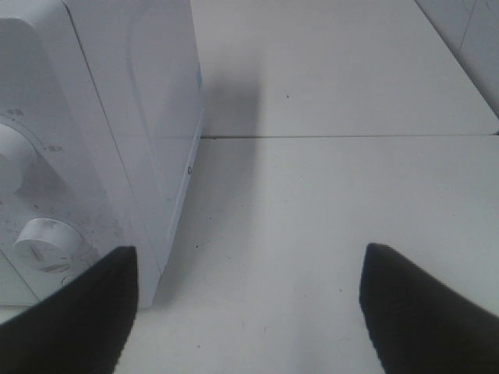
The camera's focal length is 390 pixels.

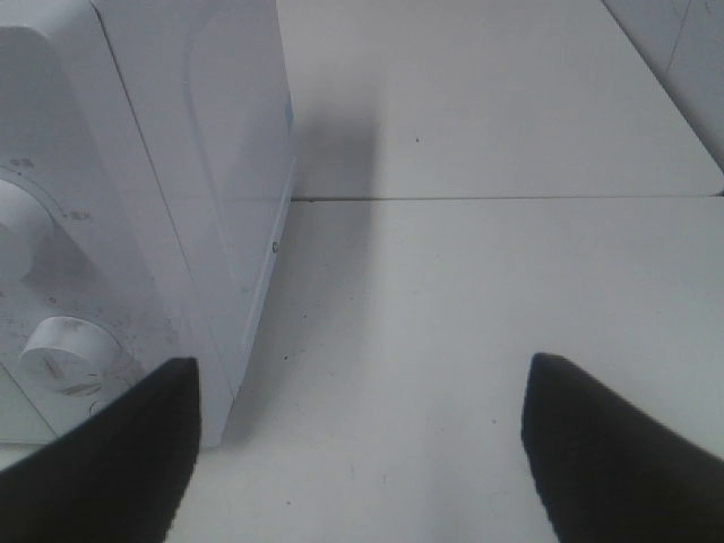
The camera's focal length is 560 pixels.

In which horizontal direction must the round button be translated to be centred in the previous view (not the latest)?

Right

